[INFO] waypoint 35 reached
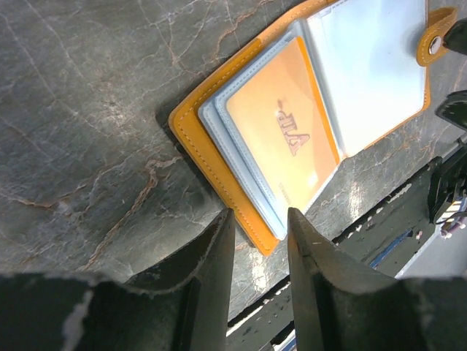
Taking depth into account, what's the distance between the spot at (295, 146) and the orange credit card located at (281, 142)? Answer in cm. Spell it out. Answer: one centimetre
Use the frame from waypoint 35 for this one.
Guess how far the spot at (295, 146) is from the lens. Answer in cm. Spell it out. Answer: sixteen centimetres
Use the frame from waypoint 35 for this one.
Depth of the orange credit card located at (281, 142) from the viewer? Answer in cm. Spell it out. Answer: sixteen centimetres
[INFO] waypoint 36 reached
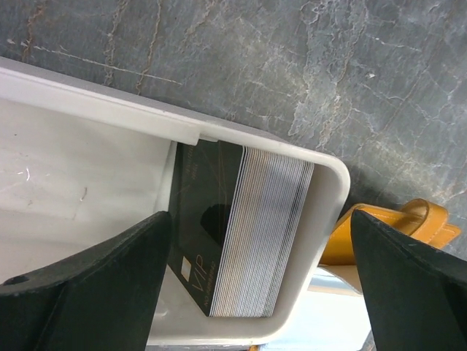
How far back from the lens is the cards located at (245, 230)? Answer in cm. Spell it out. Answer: thirteen centimetres
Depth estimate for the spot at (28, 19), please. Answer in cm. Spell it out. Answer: fourteen centimetres
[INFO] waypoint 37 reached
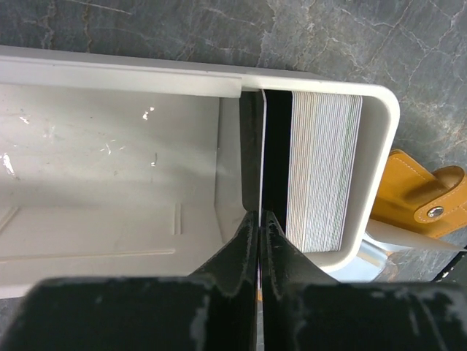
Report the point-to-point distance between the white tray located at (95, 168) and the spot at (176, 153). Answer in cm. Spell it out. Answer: five centimetres
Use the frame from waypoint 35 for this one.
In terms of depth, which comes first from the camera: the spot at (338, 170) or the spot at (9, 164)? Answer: the spot at (9, 164)
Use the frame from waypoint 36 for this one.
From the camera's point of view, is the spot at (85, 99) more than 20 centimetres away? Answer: no
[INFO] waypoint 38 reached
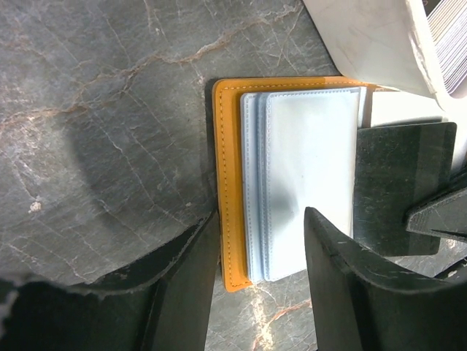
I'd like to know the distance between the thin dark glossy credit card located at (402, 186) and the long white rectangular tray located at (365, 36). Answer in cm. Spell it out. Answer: nine centimetres
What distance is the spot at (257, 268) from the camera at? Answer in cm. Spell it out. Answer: sixteen centimetres
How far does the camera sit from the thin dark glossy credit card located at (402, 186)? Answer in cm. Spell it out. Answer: seventeen centimetres
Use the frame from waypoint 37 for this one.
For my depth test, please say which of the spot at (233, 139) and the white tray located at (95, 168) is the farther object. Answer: the white tray located at (95, 168)
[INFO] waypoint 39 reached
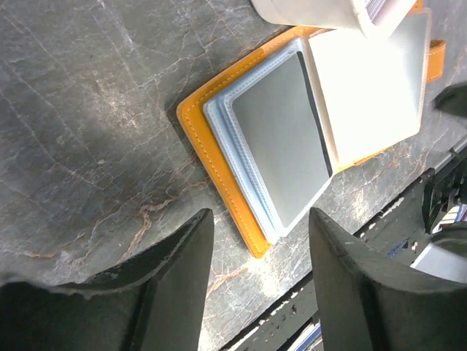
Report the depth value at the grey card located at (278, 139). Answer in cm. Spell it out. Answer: sixteen centimetres
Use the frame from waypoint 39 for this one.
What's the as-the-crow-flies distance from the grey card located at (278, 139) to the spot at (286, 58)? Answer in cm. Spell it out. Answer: four centimetres
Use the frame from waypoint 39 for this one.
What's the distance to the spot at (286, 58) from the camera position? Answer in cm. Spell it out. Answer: sixteen centimetres
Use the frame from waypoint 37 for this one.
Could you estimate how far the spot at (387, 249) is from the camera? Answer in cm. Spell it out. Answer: twenty-three centimetres
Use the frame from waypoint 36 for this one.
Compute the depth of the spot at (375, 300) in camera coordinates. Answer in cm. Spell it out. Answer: eleven centimetres
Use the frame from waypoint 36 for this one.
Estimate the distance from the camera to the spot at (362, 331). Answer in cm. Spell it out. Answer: twenty-five centimetres
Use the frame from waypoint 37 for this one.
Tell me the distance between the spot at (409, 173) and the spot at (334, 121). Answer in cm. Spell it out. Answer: eight centimetres
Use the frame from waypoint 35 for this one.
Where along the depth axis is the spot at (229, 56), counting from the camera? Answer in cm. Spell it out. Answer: fourteen centimetres
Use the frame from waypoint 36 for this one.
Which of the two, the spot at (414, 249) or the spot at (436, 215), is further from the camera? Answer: the spot at (436, 215)
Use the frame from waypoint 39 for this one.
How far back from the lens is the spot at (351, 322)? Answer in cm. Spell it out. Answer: seven centimetres
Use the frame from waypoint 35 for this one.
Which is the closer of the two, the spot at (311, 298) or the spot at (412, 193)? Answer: the spot at (311, 298)
